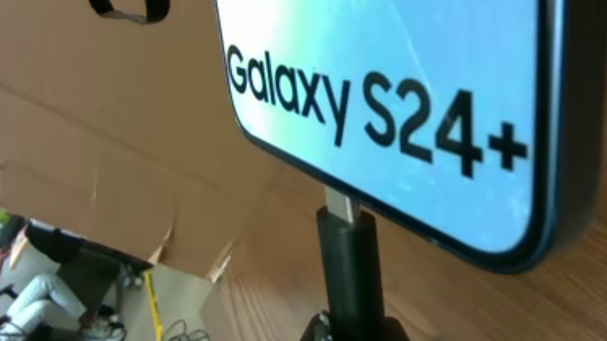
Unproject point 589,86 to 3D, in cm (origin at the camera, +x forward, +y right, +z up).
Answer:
(4.0, 2.3, 0.7)

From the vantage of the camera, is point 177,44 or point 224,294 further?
point 224,294

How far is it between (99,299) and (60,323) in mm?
269

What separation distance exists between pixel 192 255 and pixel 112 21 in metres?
0.365

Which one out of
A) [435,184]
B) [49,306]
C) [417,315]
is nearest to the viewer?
[435,184]

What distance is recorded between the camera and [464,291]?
0.477m

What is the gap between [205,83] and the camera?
78.2 cm

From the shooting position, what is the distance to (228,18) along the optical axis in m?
0.091

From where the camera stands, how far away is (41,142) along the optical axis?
2.382ft

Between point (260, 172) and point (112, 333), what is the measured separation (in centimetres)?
291.7

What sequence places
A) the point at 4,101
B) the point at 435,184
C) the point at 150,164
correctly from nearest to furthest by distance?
the point at 435,184
the point at 4,101
the point at 150,164

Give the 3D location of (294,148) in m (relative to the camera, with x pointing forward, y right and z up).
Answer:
(0.082, -0.001, 0.003)

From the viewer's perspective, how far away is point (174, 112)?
778 mm

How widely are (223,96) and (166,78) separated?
8.4 cm

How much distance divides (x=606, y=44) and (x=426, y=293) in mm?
503

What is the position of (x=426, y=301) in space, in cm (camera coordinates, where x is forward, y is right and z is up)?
(51.1, 12.1, -12.8)

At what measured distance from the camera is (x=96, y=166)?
0.761 metres

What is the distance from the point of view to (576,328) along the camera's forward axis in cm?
37.7

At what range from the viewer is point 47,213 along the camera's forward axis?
755mm

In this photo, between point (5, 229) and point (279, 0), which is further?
point (5, 229)

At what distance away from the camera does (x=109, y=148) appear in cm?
76.0

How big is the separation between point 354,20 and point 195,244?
823 millimetres

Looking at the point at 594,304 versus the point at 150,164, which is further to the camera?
the point at 150,164
